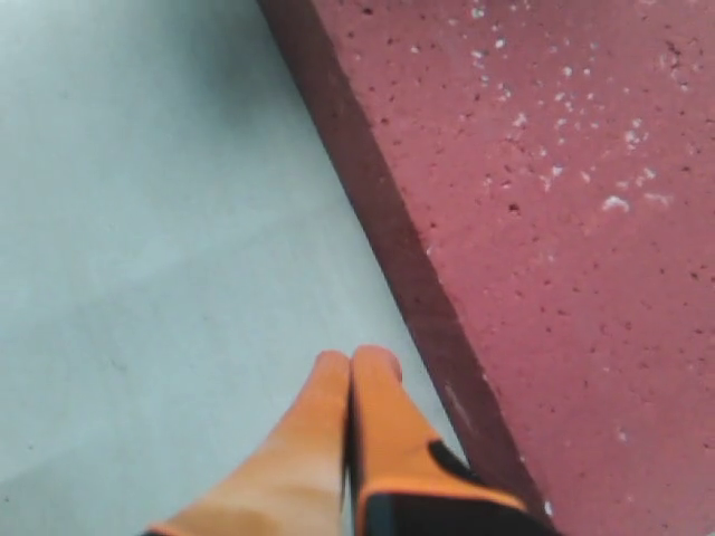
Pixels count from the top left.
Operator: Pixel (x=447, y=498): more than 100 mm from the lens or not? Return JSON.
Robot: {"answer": false}
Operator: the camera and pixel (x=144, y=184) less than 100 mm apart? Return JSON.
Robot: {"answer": false}
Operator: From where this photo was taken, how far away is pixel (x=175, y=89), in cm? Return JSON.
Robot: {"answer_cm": 16.4}
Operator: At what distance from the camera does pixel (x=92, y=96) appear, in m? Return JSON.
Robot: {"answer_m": 0.160}
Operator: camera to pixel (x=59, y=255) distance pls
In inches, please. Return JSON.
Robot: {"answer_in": 6.0}
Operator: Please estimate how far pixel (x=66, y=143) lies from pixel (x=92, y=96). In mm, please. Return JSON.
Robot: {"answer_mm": 15}
